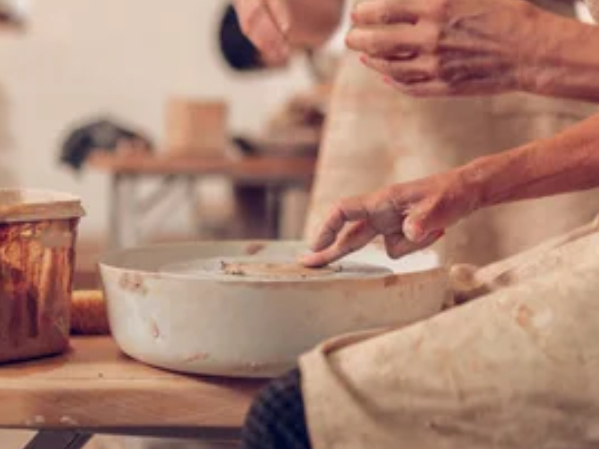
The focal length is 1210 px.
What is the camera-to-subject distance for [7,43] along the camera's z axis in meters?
6.53

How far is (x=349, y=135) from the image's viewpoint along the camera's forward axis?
200cm

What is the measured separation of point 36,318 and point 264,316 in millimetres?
260

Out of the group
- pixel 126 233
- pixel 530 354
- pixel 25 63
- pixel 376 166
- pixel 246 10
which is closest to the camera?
pixel 530 354

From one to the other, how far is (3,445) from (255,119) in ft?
12.1

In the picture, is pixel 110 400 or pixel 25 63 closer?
pixel 110 400

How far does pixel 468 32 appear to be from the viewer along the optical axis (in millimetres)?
981

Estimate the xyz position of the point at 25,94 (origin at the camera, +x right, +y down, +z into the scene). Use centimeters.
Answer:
(-149, -71, 659)

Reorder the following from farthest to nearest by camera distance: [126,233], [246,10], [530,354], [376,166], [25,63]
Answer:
[25,63]
[126,233]
[376,166]
[246,10]
[530,354]

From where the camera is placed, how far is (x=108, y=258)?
124 centimetres

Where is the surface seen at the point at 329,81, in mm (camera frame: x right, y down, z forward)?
(121, -575, 4830)

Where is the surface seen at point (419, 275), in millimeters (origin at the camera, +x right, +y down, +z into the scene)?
(111, 48, 1125)

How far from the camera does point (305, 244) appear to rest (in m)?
1.40

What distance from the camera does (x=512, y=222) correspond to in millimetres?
1900

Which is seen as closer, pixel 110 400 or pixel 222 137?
pixel 110 400

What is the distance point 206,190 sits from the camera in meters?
7.09

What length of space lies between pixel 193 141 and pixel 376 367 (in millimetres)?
3101

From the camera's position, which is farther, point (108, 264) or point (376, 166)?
point (376, 166)

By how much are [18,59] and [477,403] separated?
5911 mm

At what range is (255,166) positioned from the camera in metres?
3.88

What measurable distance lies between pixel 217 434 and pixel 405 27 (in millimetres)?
434

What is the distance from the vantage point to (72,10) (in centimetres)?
663

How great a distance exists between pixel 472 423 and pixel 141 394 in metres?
0.30
